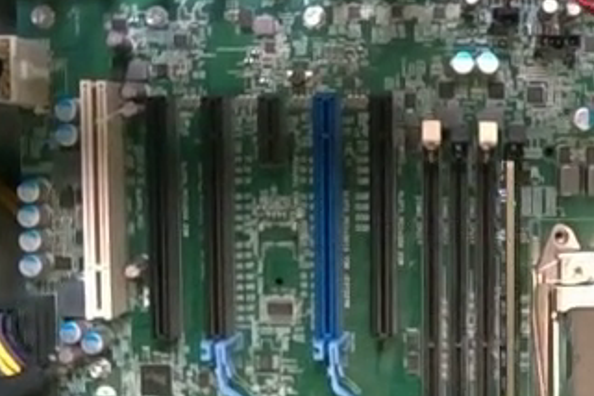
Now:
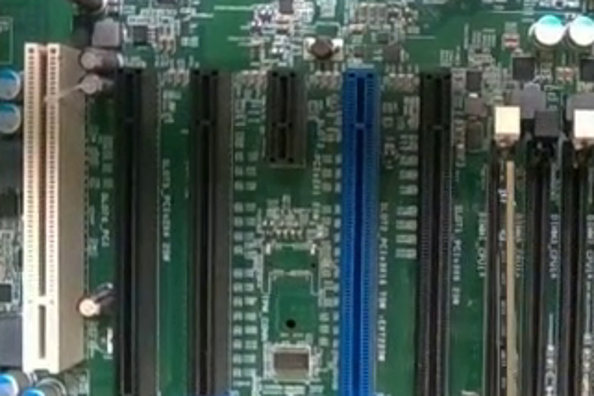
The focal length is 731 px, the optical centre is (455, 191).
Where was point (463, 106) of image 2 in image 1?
[403, 118]
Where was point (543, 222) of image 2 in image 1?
[462, 203]
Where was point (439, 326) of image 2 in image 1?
[388, 281]
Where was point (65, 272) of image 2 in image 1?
[114, 246]
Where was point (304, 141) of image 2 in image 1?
[286, 147]
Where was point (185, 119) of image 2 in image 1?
[198, 132]
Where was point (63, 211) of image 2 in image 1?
[111, 202]
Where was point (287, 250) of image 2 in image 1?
[275, 227]
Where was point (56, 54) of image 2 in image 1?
[103, 88]
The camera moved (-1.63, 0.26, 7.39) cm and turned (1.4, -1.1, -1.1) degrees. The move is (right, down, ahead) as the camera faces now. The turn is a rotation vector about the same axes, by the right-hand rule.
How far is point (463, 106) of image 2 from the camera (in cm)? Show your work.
Same point in image 1: (403, 118)
Lens distortion: small
Corrected for the turn = (403, 118) rotated by (-1.4, 1.1, 1.1) degrees = (418, 135)
Disparity in x = 418 - 463 = -45 px
Pixels from centre = 418 - 455 = -37 px
Depth = (focal length * move right - pixels from centre * move ahead) / disparity = (731 * (-1.63) - (-37) * 7.39) / (-45) = (-1191.53 - (-273.43)) / (-45) = -918.1 / (-45) = 20.4 cm
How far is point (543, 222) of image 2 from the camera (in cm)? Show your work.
Same point in image 1: (462, 203)
Lens distortion: small
Corrected for the turn = (462, 203) rotated by (-1.4, 1.1, 1.1) degrees = (476, 221)
Disparity in x = 476 - 543 = -67 px
Pixels from centre = 476 - 455 = 21 px
Depth = (focal length * move right - pixels from centre * move ahead) / disparity = (731 * (-1.63) - 21 * 7.39) / (-67) = (-1191.53 - 155.19) / (-67) = -1346.72 / (-67) = 20.1 cm
